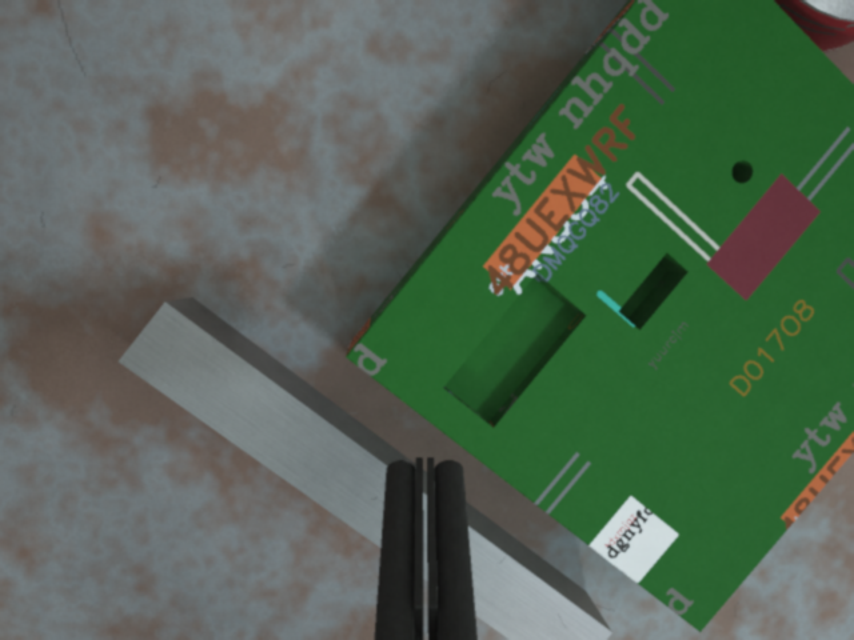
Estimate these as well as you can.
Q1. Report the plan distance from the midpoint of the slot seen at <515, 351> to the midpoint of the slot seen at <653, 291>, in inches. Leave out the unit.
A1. 1.9

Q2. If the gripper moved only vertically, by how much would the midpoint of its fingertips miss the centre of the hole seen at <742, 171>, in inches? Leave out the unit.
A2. 5.0

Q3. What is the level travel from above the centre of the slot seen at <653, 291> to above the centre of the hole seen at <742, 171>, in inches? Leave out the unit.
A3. 1.8

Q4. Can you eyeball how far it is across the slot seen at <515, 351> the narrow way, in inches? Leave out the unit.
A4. 0.8

